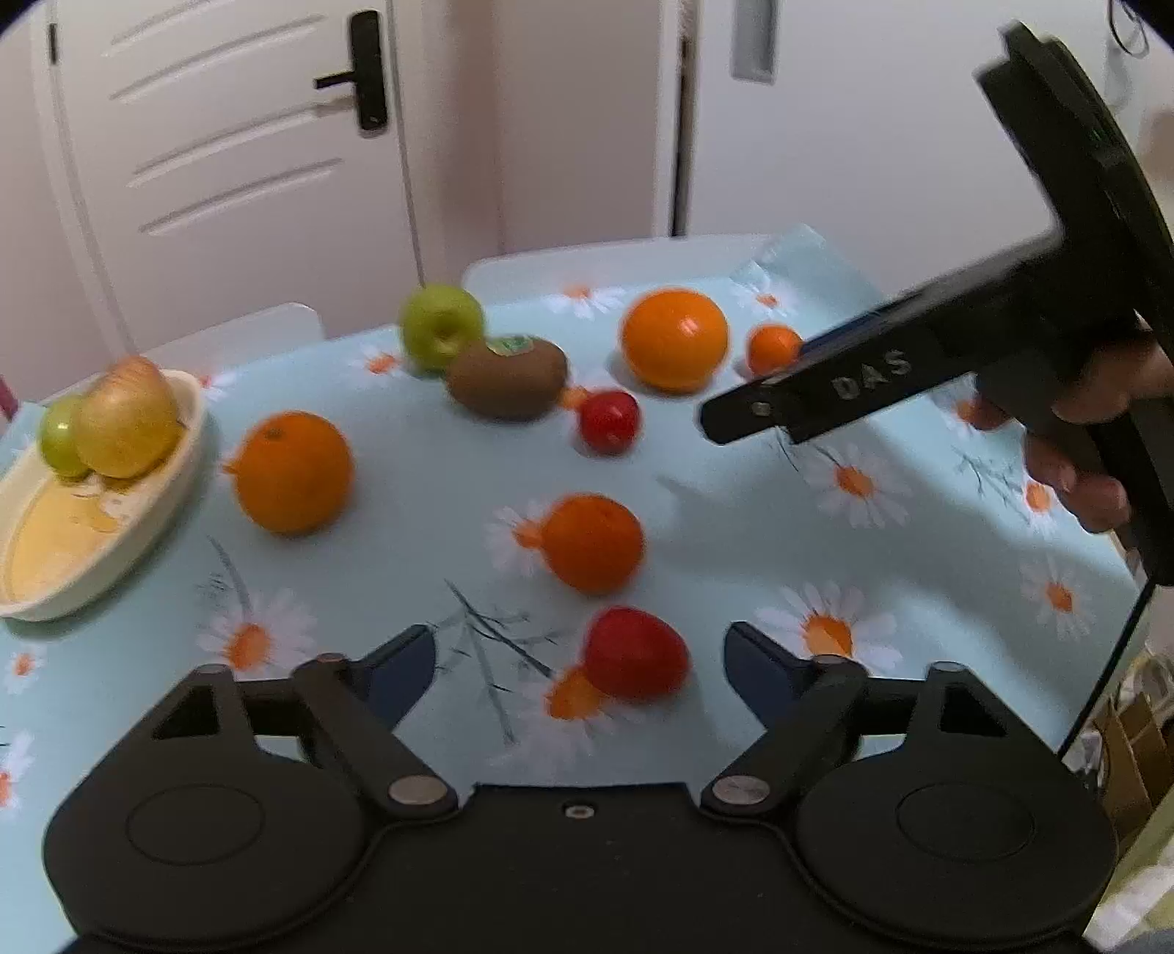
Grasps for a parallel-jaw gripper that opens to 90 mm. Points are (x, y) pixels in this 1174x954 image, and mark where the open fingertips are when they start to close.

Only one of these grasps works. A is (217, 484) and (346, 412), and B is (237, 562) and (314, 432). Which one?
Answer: B

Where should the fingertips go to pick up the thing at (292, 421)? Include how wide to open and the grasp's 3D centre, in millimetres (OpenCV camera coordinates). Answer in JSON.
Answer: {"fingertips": [[229, 528], [374, 451]], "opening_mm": 80, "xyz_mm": [-130, -9, 230]}

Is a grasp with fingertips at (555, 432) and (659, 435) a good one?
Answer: Yes

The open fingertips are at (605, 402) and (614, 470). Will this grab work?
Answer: Yes

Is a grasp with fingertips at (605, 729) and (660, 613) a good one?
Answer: Yes

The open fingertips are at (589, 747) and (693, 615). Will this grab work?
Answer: Yes

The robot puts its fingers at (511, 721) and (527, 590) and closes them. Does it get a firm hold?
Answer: No

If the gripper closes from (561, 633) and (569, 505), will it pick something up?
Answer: Yes

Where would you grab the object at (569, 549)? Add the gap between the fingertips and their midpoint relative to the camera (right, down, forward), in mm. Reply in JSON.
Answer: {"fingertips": [[489, 550], [697, 581]], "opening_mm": 81, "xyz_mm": [4, 22, 208]}

